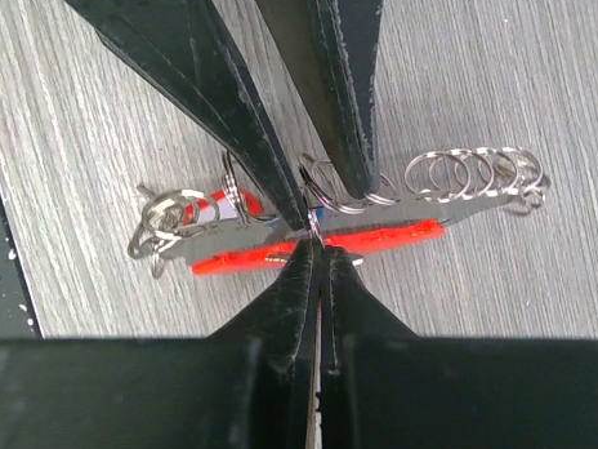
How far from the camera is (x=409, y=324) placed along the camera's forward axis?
0.25 meters

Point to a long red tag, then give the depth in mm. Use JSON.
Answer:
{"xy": [392, 234], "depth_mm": 225}

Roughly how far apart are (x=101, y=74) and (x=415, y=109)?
0.476ft

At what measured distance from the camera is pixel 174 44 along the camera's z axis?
8.6 centimetres

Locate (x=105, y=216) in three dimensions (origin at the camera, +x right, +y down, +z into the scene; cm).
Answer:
(-8.6, -0.4, 23.0)

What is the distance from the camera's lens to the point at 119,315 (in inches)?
9.28

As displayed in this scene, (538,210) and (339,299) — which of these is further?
(538,210)

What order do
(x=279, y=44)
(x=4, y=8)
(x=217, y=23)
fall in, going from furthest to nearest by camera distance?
(x=4, y=8) > (x=279, y=44) > (x=217, y=23)

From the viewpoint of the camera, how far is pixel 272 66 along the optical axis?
0.758ft

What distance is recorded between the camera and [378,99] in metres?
0.24

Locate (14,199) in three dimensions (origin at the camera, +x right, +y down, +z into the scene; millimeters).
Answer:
(-123, -11, 225)

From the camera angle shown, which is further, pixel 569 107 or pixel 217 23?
pixel 569 107

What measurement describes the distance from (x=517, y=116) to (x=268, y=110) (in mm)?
125

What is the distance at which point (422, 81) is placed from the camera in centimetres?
24.0

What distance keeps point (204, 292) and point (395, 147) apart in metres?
0.11

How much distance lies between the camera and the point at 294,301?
10.0 cm

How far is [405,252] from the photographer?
0.25 metres

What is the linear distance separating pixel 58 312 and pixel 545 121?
0.824 feet
